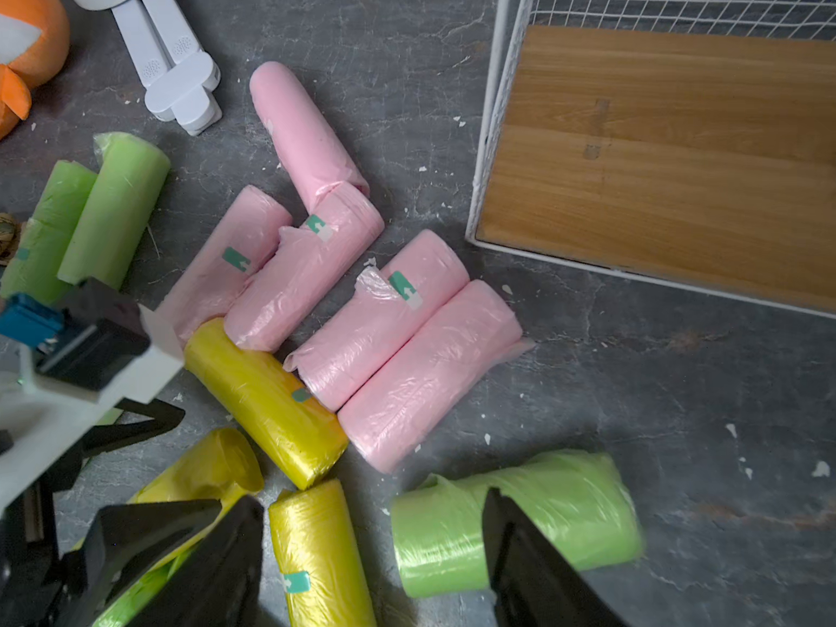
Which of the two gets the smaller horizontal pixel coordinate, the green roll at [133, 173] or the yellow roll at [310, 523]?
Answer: The green roll.
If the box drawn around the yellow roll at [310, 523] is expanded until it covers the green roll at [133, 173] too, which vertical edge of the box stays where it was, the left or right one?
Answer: Right.
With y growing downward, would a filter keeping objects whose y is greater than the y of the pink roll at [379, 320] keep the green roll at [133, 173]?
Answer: No.
